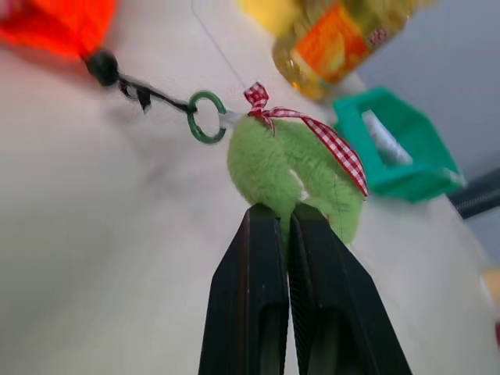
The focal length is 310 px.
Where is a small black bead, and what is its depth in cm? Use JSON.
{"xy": [101, 64], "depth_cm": 16.4}
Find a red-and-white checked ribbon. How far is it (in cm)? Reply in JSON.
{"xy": [351, 164], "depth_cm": 11.5}
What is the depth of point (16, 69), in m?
0.17
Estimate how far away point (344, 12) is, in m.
0.33
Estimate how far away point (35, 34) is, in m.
0.17
